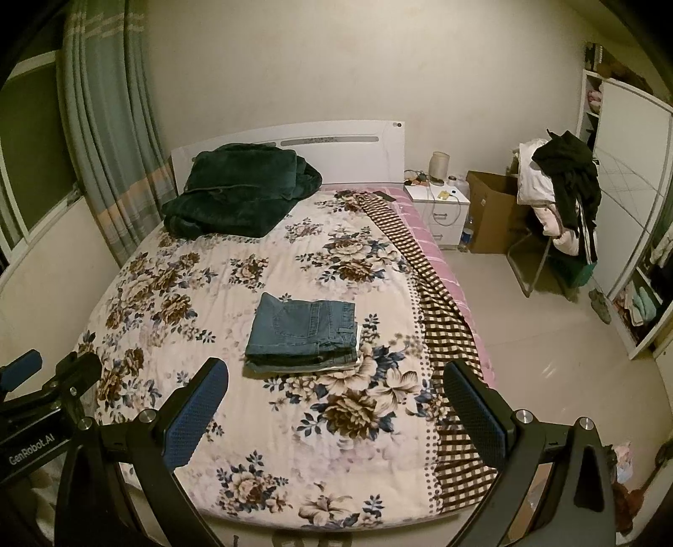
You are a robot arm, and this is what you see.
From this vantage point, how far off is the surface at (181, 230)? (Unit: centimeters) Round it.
about 126 cm
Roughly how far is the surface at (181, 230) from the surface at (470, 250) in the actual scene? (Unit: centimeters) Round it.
about 209 cm
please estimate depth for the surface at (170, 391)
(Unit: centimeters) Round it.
about 67 cm
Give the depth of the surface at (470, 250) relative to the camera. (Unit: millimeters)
about 1915 mm
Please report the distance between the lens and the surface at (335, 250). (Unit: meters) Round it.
about 1.16 m
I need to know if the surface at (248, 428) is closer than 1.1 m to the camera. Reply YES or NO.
YES
